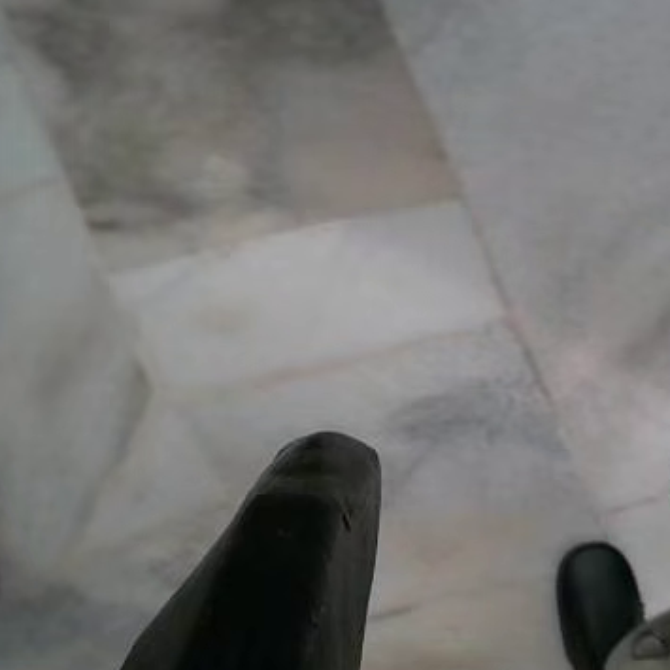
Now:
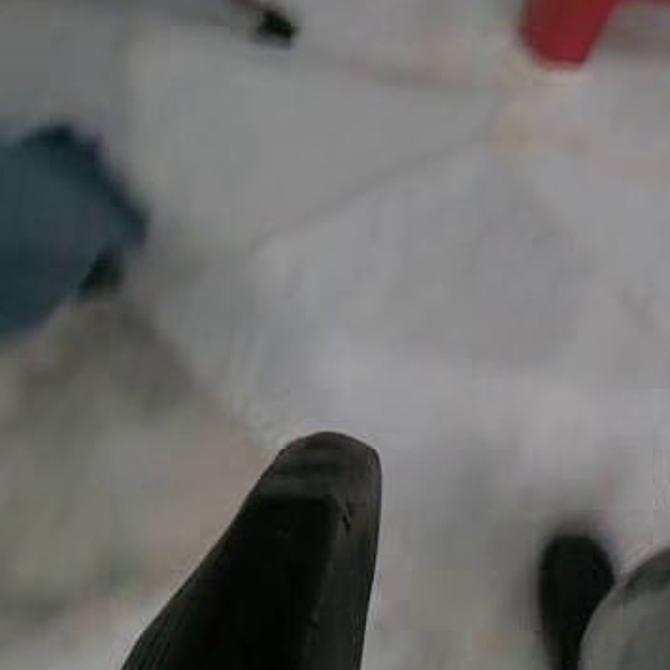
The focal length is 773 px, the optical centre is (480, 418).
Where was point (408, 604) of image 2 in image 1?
[521, 321]
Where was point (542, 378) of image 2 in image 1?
out of view
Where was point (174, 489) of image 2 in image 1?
[338, 143]
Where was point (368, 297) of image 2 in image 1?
[581, 26]
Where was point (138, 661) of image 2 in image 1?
on the gripper
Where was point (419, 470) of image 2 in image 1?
[574, 202]
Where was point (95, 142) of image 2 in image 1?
out of view
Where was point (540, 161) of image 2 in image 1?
out of view
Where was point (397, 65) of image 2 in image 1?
out of view
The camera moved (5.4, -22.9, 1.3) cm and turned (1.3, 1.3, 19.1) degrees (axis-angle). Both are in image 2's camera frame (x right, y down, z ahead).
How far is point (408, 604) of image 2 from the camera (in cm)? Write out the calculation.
In image 1: (521, 321)
Lens distortion: small
With the camera's turn undone = (521, 321) rotated by (-1.3, -1.3, -19.1) degrees = (473, 333)
Parallax in y = 333 - 604 = -271 px
Pixels from centre = 333 - 418 = -85 px
Depth = (focal length * move down - pixels from centre * move ahead) / parallax = (773 * (-22.9) - (-85) * 1.3) / (-271) = (-17701.7 - (-110.5)) / (-271) = -17591.2 / (-271) = 64.9 cm
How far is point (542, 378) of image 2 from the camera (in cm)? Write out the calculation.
In image 1: out of view, so can't triangulate
Depth ~ 66.1 cm
